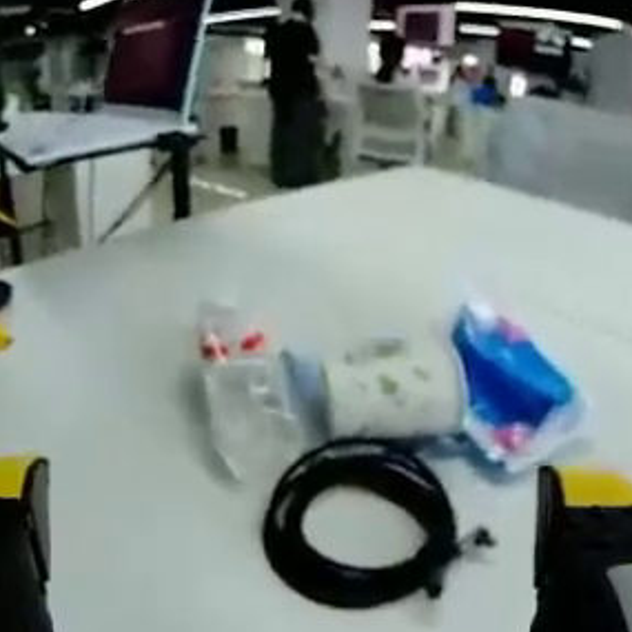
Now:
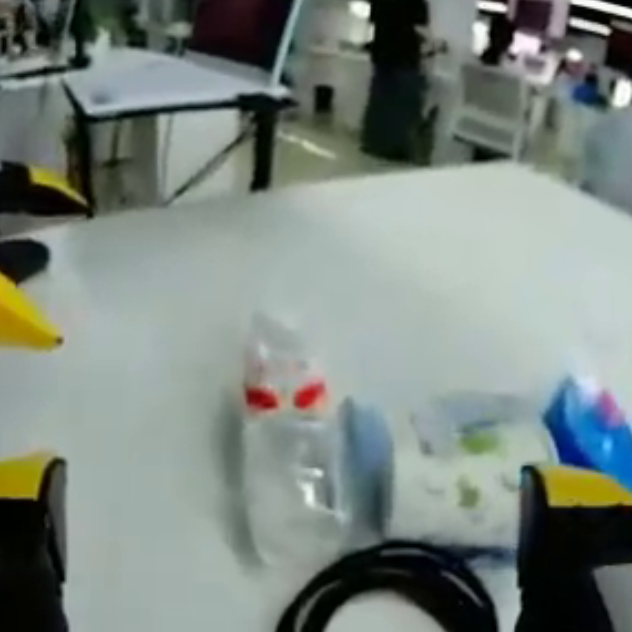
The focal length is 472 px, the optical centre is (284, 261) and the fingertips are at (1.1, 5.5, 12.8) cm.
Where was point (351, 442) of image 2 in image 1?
[294, 380]
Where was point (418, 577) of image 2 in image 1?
[372, 472]
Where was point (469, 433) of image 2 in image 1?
[382, 347]
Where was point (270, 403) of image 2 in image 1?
[221, 353]
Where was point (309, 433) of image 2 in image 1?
[256, 370]
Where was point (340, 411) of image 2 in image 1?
[280, 359]
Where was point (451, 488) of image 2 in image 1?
[374, 383]
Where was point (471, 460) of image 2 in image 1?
[384, 361]
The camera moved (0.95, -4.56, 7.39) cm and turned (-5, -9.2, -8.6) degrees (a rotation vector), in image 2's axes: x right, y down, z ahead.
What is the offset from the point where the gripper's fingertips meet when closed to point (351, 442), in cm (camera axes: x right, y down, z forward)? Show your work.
Match in image 1: (294, 380)
Lens distortion: too large to triangulate
Estimated depth ≈ 26.4 cm
Right of the camera ≈ 4.0 cm
Down from the camera ≈ 10.8 cm
Offset = (right, down, depth) - fingertips = (4.0, 10.8, 26.4) - (1.1, 5.5, 12.8) = (2.9, 5.3, 13.6) cm
If I closed now, would that point be between the fingertips? no
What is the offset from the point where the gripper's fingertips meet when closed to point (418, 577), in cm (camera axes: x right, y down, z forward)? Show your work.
Match in image 1: (372, 472)
Lens distortion: too large to triangulate
Estimated depth ≈ 19.1 cm
Right of the camera ≈ 6.7 cm
Down from the camera ≈ 15.9 cm
Offset = (right, down, depth) - fingertips = (6.7, 15.9, 19.1) - (1.1, 5.5, 12.8) = (5.6, 10.4, 6.3) cm
If I closed now, would that point be between the fingertips? no
